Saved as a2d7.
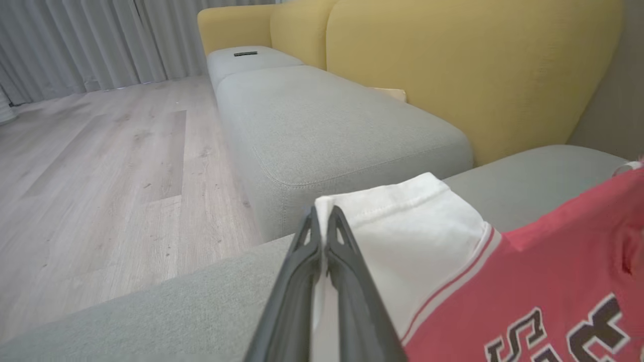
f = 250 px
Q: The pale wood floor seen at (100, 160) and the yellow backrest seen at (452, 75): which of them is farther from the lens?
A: the pale wood floor
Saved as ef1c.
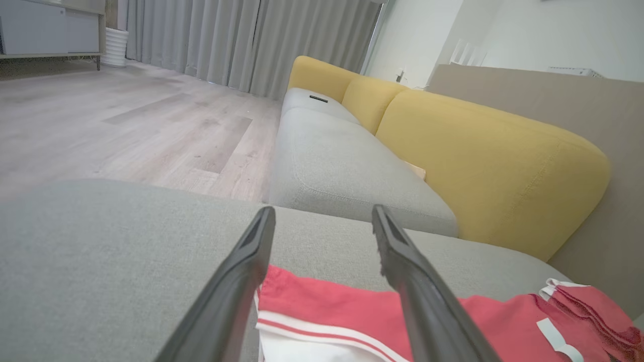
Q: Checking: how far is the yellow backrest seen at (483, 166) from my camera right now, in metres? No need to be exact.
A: ~0.79 meters
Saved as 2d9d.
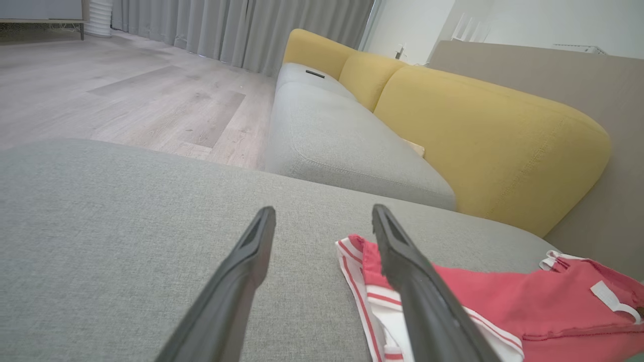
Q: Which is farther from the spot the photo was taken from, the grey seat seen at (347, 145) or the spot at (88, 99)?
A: the spot at (88, 99)
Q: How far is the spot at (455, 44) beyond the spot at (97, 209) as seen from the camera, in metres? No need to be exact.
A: ~1.27 meters
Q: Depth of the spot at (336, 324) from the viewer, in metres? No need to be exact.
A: ~0.21 meters
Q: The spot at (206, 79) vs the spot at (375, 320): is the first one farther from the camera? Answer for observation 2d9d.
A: yes
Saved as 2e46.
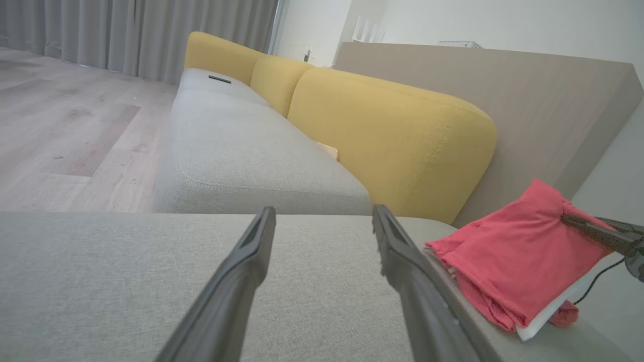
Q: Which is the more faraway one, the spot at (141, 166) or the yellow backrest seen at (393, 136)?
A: the spot at (141, 166)
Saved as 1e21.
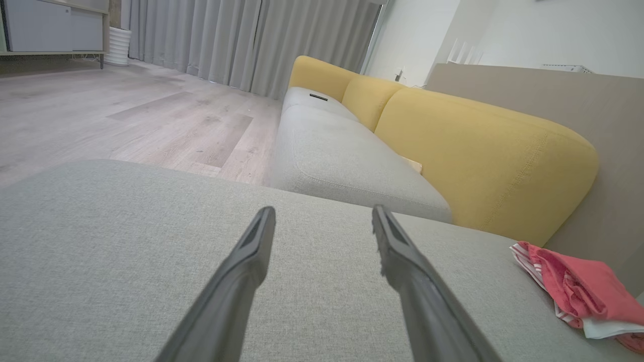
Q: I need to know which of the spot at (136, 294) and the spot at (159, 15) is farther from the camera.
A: the spot at (159, 15)
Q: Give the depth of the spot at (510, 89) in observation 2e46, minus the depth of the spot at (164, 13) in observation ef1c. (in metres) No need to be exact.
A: -2.15 meters
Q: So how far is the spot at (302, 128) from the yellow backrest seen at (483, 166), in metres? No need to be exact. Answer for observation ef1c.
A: ~0.70 meters
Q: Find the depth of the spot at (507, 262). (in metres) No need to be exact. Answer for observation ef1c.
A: ~0.52 meters
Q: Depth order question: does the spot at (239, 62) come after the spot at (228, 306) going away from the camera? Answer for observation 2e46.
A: yes
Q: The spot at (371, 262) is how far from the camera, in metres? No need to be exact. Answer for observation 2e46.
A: ~0.35 meters
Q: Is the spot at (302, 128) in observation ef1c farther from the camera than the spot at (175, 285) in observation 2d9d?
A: yes
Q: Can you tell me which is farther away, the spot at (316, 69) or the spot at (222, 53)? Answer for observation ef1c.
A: the spot at (222, 53)
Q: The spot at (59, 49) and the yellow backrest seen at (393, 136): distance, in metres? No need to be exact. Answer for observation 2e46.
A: ~3.68 meters
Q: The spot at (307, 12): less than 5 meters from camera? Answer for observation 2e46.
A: yes
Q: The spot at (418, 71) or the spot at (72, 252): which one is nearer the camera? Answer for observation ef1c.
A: the spot at (72, 252)
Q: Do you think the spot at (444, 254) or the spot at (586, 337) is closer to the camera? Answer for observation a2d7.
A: the spot at (444, 254)
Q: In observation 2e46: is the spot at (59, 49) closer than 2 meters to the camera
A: no
